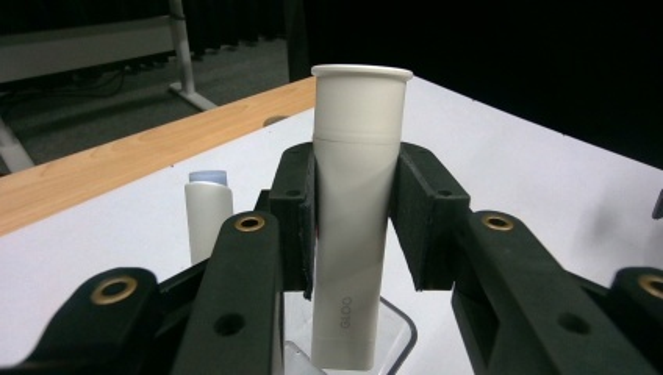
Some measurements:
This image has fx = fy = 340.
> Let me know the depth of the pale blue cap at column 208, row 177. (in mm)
It's about 91 mm away.
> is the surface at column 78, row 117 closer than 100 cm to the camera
No
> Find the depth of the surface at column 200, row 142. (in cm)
36.4 cm or so.
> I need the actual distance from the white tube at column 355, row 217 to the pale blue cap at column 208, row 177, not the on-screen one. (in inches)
That's roughly 1.7 in.
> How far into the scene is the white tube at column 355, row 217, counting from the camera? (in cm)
Estimated at 9.9 cm.
